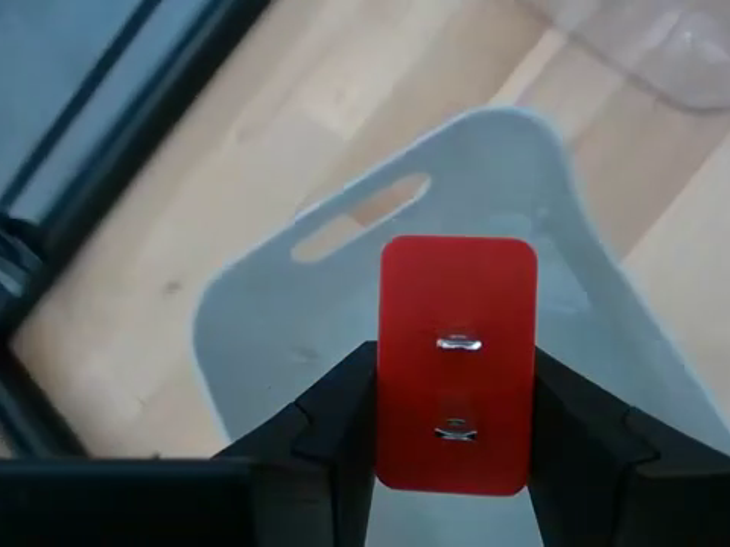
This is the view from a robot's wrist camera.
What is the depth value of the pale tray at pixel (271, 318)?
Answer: 24.7 cm
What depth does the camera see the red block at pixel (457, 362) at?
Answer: 8.5 cm
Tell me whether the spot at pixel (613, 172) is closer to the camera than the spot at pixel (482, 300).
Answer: no
